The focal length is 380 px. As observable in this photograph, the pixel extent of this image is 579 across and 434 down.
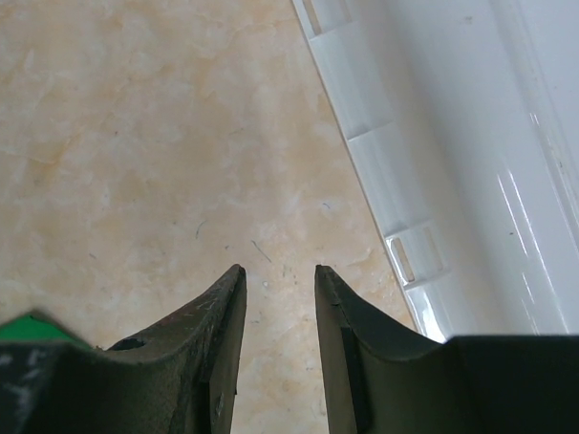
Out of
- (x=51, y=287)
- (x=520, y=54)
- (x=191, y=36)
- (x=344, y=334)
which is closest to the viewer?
(x=344, y=334)

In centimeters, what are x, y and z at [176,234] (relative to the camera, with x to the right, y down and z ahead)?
(-9.7, 1.5, 32.0)

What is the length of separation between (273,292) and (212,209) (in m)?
0.09

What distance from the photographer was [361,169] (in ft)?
0.97

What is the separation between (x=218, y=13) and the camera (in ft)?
0.98

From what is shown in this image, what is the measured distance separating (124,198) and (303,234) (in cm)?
15.7

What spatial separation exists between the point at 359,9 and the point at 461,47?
0.268ft

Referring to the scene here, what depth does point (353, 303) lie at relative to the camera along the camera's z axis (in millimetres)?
102

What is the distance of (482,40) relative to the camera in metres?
0.28

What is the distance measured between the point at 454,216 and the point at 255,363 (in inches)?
8.13

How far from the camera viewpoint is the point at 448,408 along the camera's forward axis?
3.9 centimetres

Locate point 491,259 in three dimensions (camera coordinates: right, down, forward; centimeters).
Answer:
(16.0, 3.4, 29.3)

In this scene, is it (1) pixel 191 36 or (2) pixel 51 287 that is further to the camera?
(2) pixel 51 287

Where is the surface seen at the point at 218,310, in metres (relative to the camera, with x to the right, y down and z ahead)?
(-0.018, 0.024, 0.097)

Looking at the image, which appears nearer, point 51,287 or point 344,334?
point 344,334

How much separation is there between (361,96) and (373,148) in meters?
0.04

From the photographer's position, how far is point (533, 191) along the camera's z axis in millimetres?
284

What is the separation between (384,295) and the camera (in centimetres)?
30.5

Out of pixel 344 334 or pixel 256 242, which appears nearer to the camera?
pixel 344 334

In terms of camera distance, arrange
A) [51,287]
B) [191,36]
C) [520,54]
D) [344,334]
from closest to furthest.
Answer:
1. [344,334]
2. [520,54]
3. [191,36]
4. [51,287]

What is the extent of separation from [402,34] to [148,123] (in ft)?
0.70

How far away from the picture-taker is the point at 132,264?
1.072ft

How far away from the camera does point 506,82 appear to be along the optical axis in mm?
277
